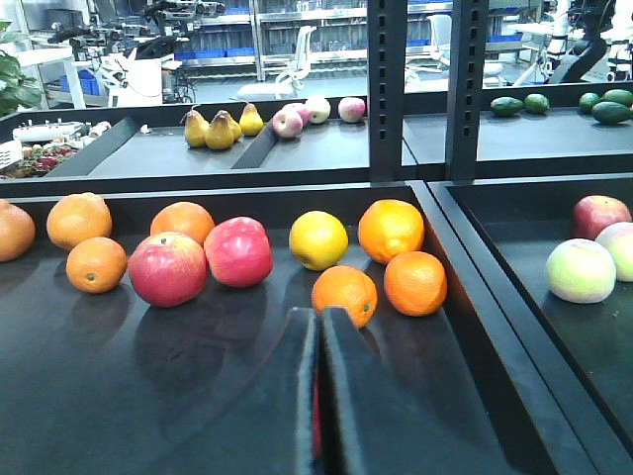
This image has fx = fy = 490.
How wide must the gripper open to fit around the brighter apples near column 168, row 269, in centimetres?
9.1 centimetres
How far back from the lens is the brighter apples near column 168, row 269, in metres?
0.589 metres
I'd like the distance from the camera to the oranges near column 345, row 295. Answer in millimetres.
530 millimetres
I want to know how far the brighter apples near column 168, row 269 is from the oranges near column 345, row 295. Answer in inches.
8.5 inches
